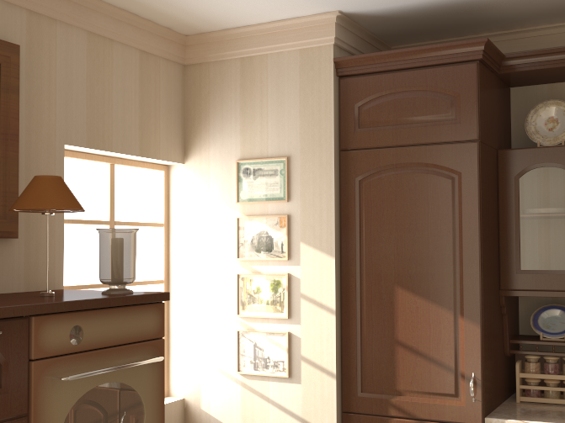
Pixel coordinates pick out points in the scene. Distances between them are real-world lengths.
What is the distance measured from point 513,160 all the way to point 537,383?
962 mm

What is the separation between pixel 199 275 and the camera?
3.49 m

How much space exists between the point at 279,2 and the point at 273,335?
4.65ft

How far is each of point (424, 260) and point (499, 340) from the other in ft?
1.65

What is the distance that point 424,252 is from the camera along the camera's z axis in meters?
3.01

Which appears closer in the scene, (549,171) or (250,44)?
(549,171)

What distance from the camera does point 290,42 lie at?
10.8 feet

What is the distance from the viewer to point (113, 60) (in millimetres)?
3143

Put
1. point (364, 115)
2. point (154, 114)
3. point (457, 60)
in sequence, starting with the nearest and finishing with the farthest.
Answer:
1. point (457, 60)
2. point (364, 115)
3. point (154, 114)

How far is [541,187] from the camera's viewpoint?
3.09 meters

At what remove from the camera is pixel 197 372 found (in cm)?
347

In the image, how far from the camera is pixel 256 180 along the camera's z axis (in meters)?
3.36

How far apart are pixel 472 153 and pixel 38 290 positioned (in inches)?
68.1

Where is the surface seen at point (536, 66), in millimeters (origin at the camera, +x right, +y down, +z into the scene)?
(1065, -610, 3102)

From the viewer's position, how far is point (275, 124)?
333cm

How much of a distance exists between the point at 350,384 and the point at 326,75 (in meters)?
1.32

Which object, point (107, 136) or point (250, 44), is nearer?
point (107, 136)

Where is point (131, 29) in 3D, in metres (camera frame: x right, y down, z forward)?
(-0.64, -0.78, 3.23)

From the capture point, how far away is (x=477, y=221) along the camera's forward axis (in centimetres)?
290

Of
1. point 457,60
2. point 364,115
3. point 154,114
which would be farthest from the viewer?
point 154,114

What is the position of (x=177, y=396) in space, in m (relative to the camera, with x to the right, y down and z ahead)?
(-0.49, 0.87, 3.52)

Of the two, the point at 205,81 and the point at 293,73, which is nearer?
the point at 293,73

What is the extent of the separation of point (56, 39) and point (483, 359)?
2.05 metres
